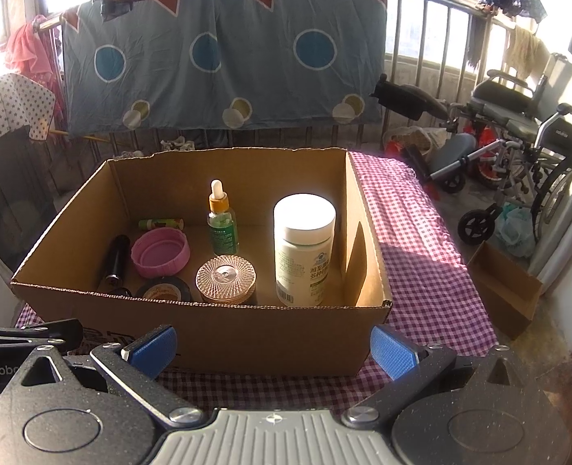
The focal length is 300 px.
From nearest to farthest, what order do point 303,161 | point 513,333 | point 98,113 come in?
point 303,161 → point 513,333 → point 98,113

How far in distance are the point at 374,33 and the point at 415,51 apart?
0.247 m

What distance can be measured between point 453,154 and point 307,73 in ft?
2.571

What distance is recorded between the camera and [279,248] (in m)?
0.246

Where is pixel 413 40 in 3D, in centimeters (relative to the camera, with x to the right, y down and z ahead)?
(63.2, -96.3, 119.7)

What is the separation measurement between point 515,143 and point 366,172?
0.723 m

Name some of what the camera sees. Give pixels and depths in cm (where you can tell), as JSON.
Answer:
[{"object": "ribbed glass jar", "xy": [226, 278]}, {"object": "green dropper bottle", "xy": [222, 221], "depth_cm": 30.8}, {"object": "white bottle", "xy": [304, 250], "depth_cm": 23.2}, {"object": "pink lid", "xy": [161, 252], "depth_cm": 33.3}, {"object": "small green stick", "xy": [161, 223], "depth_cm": 36.4}, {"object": "small cardboard box", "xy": [501, 286]}]

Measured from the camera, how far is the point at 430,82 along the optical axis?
1.340 metres

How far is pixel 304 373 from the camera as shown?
0.736 ft

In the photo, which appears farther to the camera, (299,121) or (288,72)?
(299,121)

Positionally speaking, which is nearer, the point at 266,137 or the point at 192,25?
the point at 192,25

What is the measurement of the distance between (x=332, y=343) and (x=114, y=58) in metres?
1.603

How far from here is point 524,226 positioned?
89.4cm

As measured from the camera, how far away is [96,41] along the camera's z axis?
107.2 cm

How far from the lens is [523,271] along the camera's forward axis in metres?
0.786

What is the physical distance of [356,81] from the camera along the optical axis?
1313 mm

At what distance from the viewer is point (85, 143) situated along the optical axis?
1.415 m

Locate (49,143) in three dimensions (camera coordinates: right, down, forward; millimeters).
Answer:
(-1314, -533, 1279)
